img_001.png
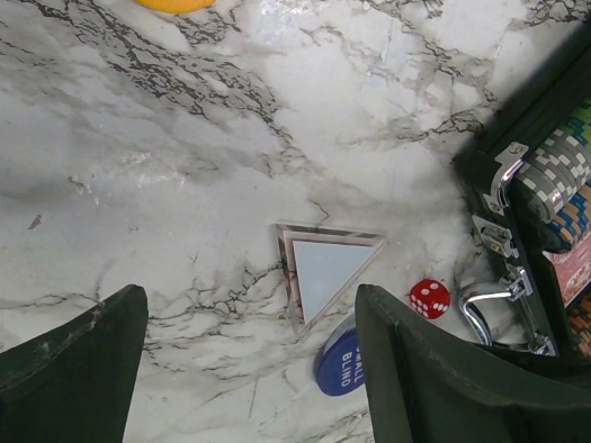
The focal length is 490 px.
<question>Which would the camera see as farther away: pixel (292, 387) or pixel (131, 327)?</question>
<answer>pixel (292, 387)</answer>
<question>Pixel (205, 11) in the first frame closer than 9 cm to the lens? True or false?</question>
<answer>false</answer>
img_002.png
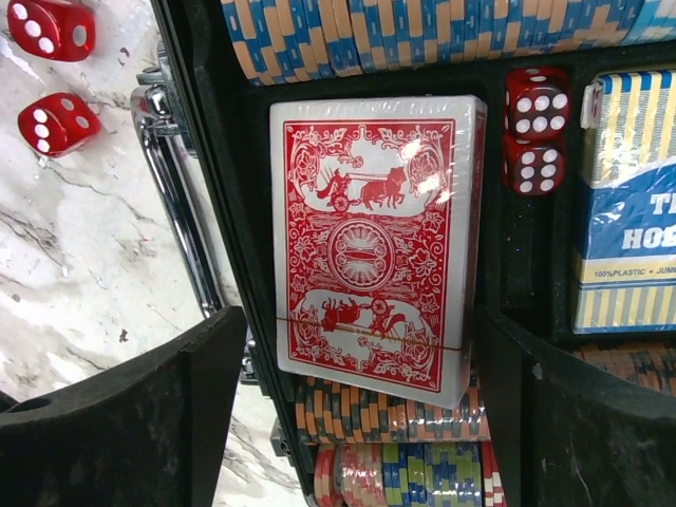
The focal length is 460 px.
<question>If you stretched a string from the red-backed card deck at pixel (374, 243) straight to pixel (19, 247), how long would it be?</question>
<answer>17.5 cm</answer>
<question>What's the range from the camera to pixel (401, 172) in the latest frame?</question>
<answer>13.0 cm</answer>
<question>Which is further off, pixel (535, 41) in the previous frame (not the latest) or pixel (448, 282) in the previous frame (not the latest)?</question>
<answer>pixel (448, 282) in the previous frame (not the latest)</answer>
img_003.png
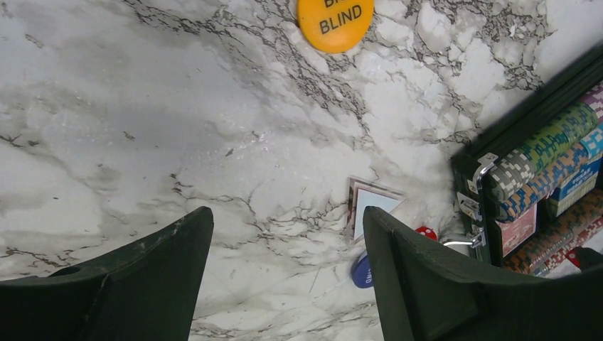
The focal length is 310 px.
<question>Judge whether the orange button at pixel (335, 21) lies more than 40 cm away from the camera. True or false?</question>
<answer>false</answer>
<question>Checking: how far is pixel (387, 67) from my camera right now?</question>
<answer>21.1 cm</answer>
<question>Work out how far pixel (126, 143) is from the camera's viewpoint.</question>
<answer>16.5 cm</answer>
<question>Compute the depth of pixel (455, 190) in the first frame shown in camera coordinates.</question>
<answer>28.1 cm</answer>
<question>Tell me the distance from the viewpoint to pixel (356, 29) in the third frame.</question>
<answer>18.3 cm</answer>
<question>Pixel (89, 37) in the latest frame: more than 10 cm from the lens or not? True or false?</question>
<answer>true</answer>
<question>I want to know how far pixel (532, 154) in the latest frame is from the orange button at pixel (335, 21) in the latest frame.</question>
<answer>21.3 cm</answer>
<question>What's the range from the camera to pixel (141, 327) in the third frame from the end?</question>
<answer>14.0 cm</answer>
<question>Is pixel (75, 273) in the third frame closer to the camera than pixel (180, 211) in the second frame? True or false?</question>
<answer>true</answer>
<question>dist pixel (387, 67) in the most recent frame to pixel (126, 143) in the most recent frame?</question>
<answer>17.0 cm</answer>
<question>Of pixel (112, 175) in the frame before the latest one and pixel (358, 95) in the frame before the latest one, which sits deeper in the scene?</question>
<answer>pixel (112, 175) in the frame before the latest one</answer>
